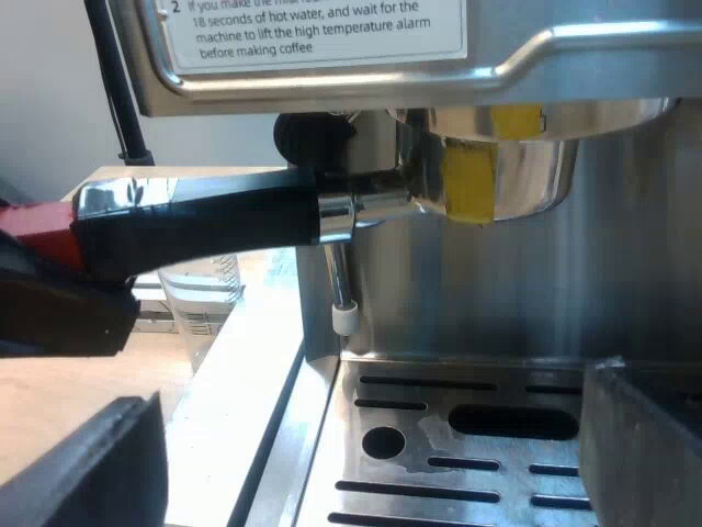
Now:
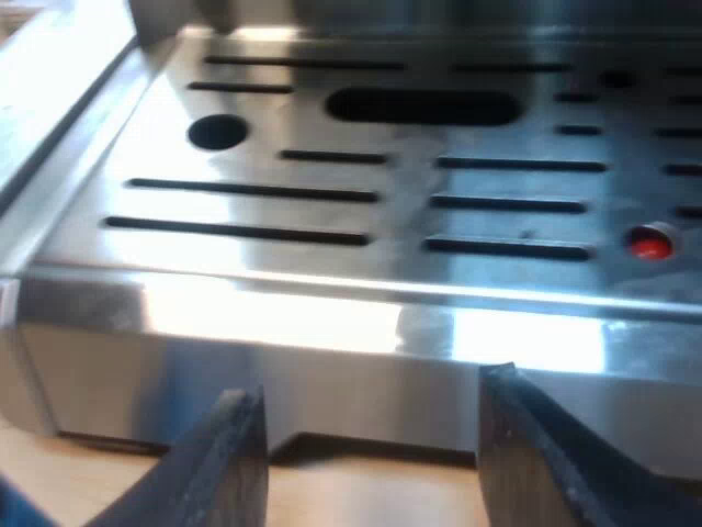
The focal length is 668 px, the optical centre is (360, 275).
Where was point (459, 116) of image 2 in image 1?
[536, 427]
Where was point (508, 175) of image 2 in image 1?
[578, 481]
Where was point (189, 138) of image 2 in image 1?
[366, 448]
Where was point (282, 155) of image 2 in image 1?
[431, 462]
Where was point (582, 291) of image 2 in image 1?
out of view
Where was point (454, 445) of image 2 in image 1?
out of view
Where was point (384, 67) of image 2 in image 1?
[481, 387]
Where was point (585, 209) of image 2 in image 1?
hidden
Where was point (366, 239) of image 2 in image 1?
out of view
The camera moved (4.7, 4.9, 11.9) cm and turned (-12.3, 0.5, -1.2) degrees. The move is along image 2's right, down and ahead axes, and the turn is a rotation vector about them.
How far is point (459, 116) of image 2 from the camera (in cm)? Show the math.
Same point in image 1: (536, 427)
Lens distortion: small
Corrected for the turn = (536, 427) rotated by (12.3, -0.5, 1.2) degrees = (524, 284)
Disparity in y = 284 - 116 = 168 px
Pixels from centre = 284 - 275 = 9 px
Depth = (focal length * move down - pixels from centre * move ahead) / disparity = (668 * 4.9 - 9 * 11.9) / 168 = (3273.2 - 107.1) / 168 = 3166.1 / 168 = 18.8 cm
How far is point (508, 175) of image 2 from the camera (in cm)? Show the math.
Same point in image 1: (578, 481)
Lens distortion: small
Corrected for the turn = (578, 481) rotated by (12.3, -0.5, 1.2) degrees = (560, 335)
Disparity in y = 335 - 175 = 160 px
Pixels from centre = 335 - 275 = 60 px
Depth = (focal length * move down - pixels from centre * move ahead) / disparity = (668 * 4.9 - 60 * 11.9) / 160 = (3273.2 - 714) / 160 = 2559.2 / 160 = 16.0 cm
